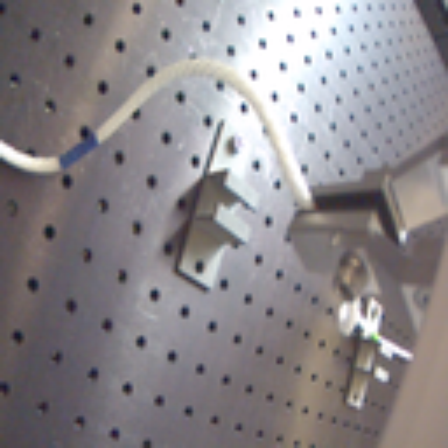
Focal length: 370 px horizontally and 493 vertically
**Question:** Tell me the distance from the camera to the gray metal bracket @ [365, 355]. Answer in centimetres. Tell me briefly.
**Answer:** 36.4 centimeters, roughly.

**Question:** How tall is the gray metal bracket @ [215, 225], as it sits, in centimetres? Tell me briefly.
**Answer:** It's 2.9 centimeters tall.

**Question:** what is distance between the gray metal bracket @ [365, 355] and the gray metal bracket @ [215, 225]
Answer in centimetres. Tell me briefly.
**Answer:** The distance is about 22.4 centimeters.

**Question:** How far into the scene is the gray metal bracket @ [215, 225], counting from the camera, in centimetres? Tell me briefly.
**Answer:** About 23.8 centimeters from the camera.

